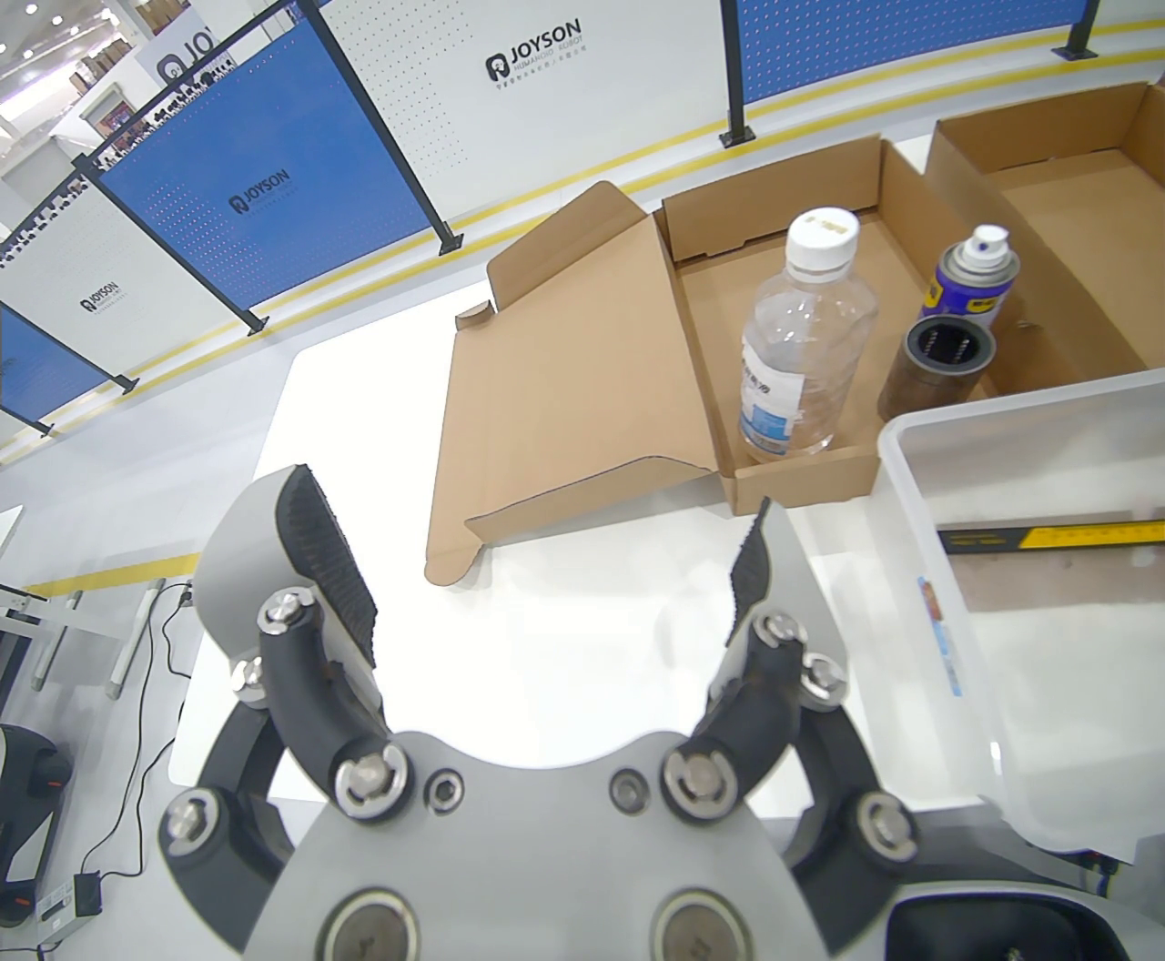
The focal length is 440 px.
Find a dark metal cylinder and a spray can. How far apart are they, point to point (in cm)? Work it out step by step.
Dark metal cylinder: at (931, 372), depth ≈ 25.9 cm
Spray can: at (975, 280), depth ≈ 25.1 cm
Difference in the image plane ≈ 6.3 cm
Depth difference = 25.9 - 25.1 = 0.8 cm
Distance = √(difference in the image plane² + depth difference²) = √(6.3² + 0.8²) = 6.4 cm
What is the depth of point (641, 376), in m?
0.356
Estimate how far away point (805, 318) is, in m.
0.222
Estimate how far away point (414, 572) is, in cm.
41.8
